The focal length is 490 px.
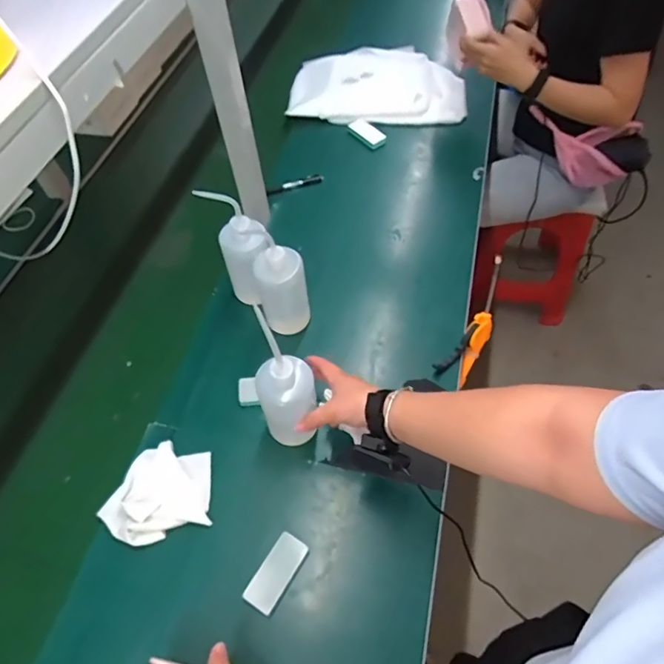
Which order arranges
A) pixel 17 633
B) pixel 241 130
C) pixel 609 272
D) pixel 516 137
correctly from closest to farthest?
pixel 17 633 < pixel 241 130 < pixel 516 137 < pixel 609 272

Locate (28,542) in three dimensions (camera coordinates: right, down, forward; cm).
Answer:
(-40.1, 27.8, 65.1)

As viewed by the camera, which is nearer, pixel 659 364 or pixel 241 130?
pixel 241 130

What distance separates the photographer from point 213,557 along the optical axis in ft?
2.093

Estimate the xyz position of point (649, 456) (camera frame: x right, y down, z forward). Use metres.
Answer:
(0.202, 0.079, 0.314)

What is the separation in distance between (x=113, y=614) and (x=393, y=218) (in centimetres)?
78.5

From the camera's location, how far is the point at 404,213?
3.219ft

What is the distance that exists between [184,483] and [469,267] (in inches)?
25.26

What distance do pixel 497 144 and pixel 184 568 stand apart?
1.298 m

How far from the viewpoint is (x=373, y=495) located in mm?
674

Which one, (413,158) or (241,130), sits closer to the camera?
(241,130)

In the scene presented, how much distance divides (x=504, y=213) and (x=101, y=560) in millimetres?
1127

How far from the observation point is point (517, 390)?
0.439 m

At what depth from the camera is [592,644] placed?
26.9 centimetres

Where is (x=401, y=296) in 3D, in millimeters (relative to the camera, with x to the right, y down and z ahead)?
(128, -66, 909)

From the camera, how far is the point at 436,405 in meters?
0.507

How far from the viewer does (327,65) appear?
3.782ft

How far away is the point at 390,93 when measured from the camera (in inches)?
43.57

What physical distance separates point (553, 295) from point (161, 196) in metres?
1.183

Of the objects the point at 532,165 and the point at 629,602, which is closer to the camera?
the point at 629,602

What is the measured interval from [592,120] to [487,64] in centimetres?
25.2

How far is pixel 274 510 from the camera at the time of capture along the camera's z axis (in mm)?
669

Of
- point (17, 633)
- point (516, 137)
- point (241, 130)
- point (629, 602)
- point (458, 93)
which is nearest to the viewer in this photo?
point (629, 602)
